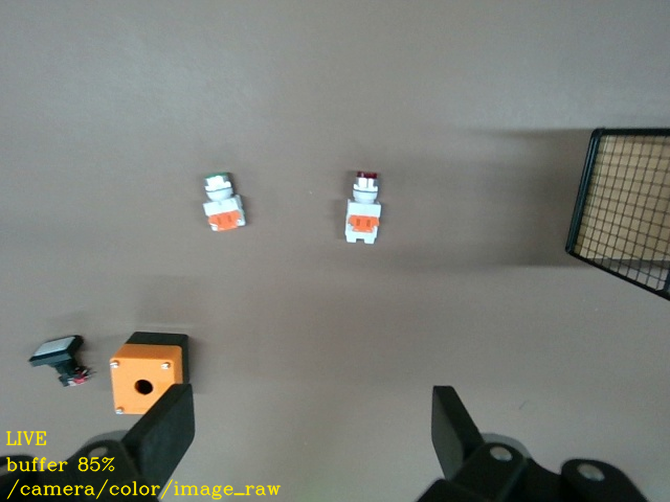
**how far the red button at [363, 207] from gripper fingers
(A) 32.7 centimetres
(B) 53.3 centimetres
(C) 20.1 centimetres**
(A) 32.7 centimetres

